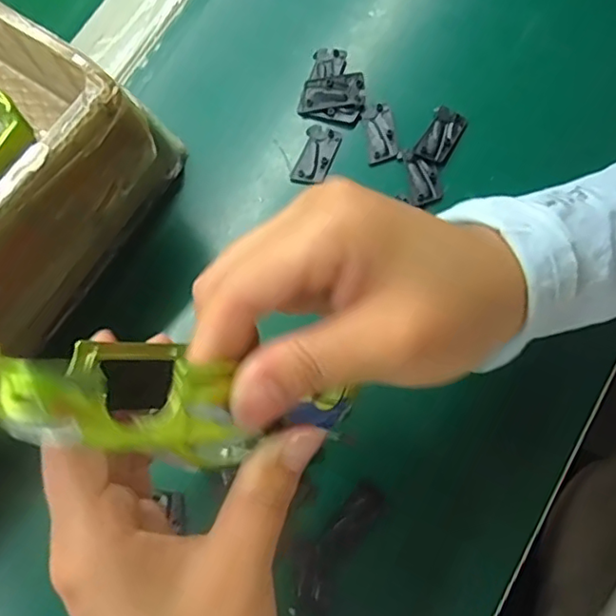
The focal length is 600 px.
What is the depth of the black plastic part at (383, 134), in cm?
32.0
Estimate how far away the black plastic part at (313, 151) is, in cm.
31.9
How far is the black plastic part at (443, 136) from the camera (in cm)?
31.8
